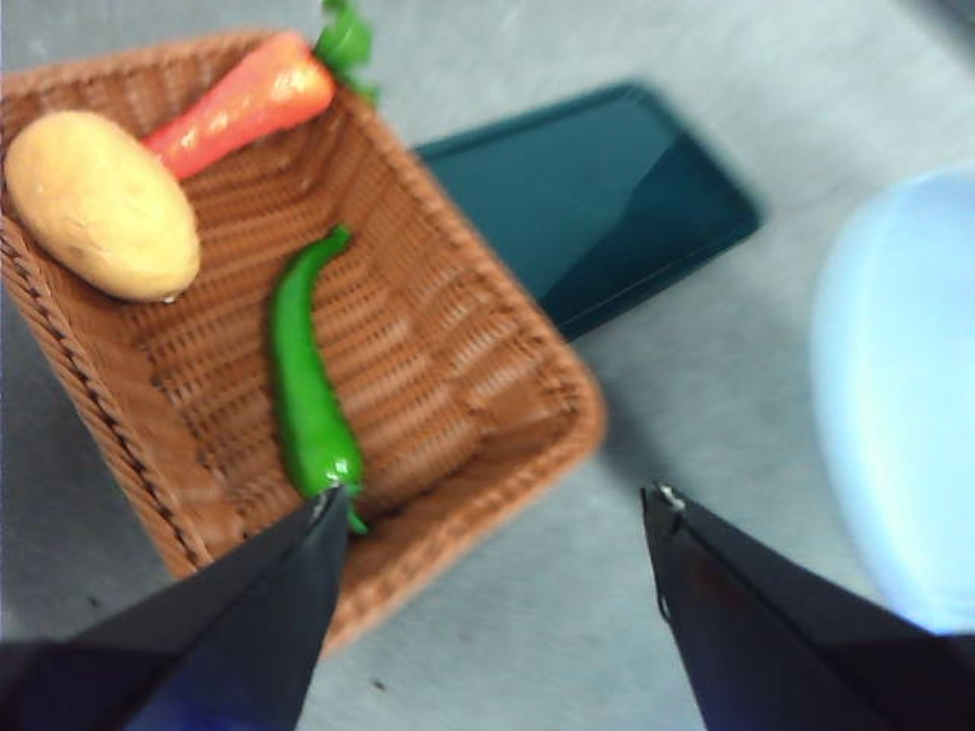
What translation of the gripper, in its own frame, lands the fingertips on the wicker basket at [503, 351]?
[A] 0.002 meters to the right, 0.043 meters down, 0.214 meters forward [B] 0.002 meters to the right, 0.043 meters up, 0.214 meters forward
A
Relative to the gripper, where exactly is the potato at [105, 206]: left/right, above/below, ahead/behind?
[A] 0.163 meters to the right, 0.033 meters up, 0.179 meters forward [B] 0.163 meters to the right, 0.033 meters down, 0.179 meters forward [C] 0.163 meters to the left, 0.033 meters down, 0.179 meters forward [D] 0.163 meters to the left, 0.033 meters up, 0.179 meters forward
D
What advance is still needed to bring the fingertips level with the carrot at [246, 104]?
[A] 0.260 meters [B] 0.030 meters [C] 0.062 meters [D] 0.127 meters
A
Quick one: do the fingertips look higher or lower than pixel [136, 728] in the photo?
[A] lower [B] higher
B
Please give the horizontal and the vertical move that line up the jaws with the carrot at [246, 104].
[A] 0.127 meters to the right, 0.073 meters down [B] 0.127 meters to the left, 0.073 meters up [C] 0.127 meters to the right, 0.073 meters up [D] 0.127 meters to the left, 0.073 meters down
B
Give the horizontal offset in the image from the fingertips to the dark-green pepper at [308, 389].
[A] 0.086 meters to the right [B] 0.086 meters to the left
B
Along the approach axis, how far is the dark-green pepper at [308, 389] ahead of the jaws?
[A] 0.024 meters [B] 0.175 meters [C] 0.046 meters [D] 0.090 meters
B
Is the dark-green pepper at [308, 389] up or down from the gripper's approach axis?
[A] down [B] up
A
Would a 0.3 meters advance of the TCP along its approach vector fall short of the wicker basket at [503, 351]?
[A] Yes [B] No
B
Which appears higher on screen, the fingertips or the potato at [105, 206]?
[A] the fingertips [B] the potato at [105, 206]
B
